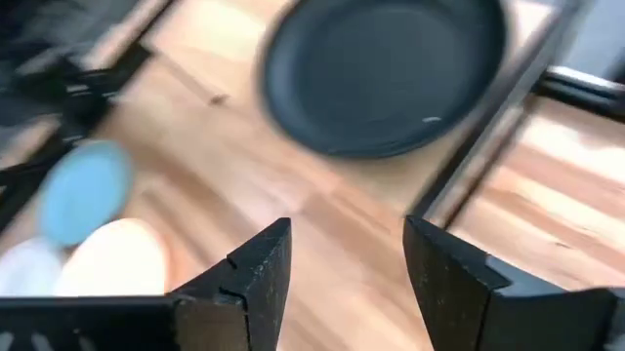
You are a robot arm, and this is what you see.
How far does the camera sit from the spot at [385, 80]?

about 10.3 in

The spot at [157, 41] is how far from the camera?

about 15.5 in

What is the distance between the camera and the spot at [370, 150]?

about 8.9 in

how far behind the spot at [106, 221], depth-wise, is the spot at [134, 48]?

about 5.5 in

